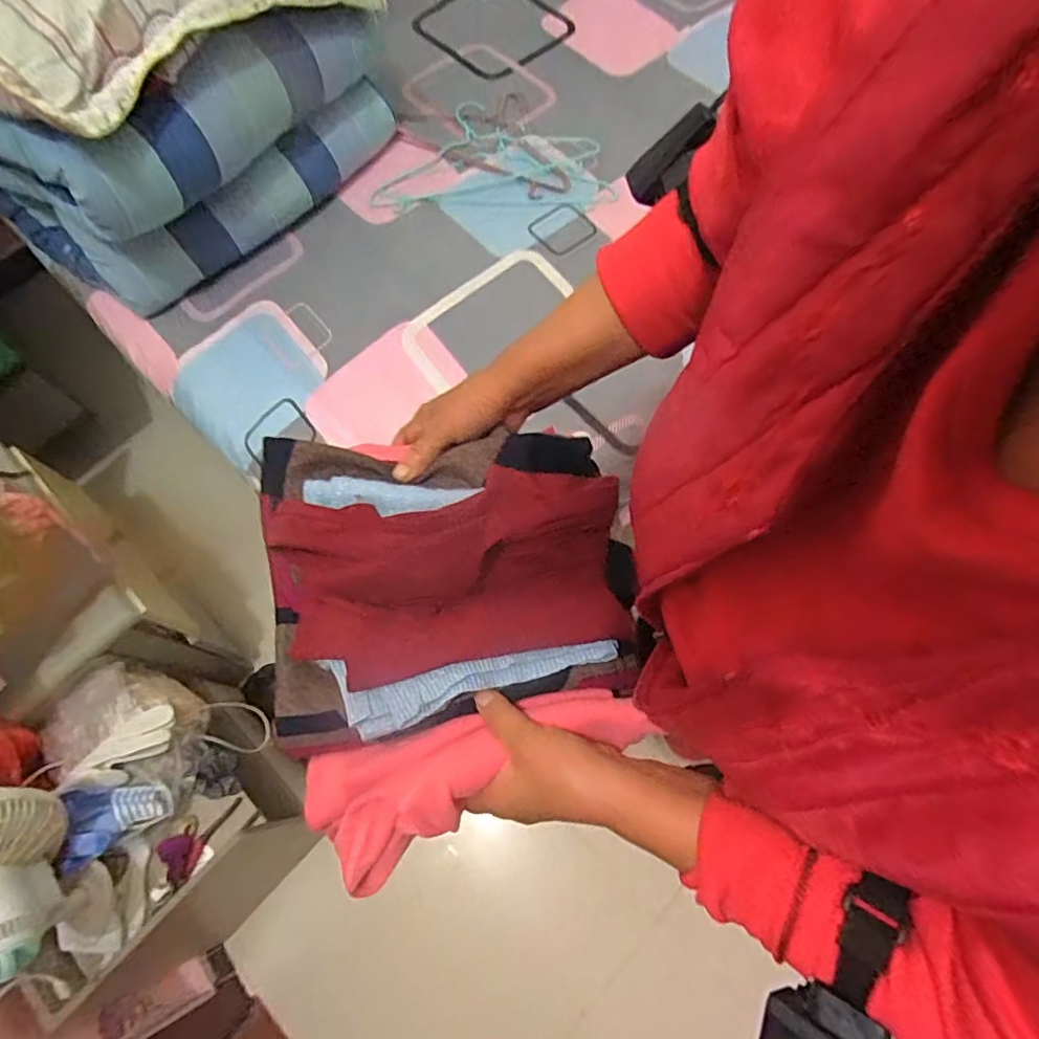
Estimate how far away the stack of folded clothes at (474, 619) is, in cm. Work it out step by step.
Edge pixels: (365, 447), (365, 897)
Real span ≈ 32.8 cm
Apparent span = 897 − 447 = 450 px
Focal length ≈ 600 px
Depth = focal length × real span / apparent span = 600 × 32.8 / 450 = 43.7 cm
